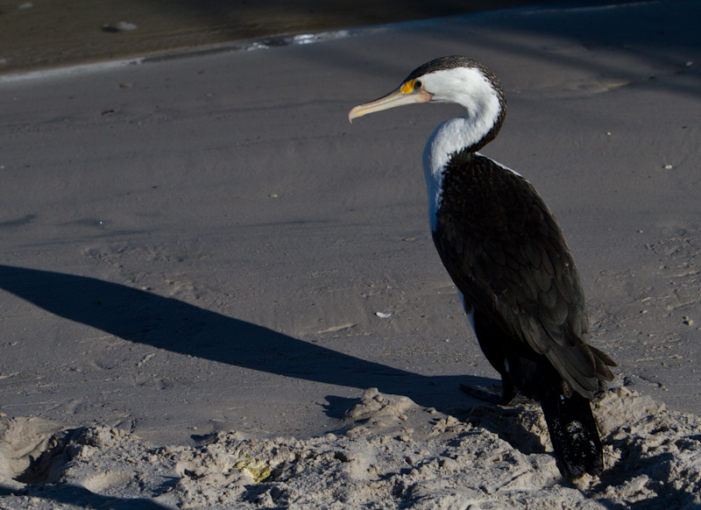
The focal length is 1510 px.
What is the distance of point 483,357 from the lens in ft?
26.1

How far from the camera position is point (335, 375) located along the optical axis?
7.59m

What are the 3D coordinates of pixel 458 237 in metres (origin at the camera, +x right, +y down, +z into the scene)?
(0.47, -0.08, 6.61)

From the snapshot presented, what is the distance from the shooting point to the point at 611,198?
10.7 meters

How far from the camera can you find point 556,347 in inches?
240

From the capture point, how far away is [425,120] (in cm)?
1329

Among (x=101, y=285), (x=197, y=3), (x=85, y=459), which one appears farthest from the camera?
(x=197, y=3)

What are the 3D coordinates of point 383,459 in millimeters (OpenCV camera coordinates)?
(127, 794, 5863)

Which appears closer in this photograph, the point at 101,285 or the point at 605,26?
the point at 101,285

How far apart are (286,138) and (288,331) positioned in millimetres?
4644

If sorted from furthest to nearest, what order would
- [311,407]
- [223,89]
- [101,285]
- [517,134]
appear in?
[223,89] > [517,134] > [101,285] > [311,407]

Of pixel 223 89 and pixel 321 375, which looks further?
pixel 223 89

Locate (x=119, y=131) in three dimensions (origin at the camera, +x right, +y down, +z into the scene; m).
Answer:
(-2.05, -1.09, 13.39)

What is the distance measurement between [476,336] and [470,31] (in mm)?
10699

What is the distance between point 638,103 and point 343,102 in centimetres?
277

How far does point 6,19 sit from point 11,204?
10800mm

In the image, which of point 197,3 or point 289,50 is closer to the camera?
point 289,50

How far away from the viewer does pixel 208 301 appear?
8.84 meters

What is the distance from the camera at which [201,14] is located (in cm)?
2119

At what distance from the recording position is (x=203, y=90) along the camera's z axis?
15.2 m

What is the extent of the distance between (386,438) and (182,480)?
3.52ft

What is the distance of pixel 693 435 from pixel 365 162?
6188 millimetres

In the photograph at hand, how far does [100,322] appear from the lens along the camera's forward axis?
336 inches
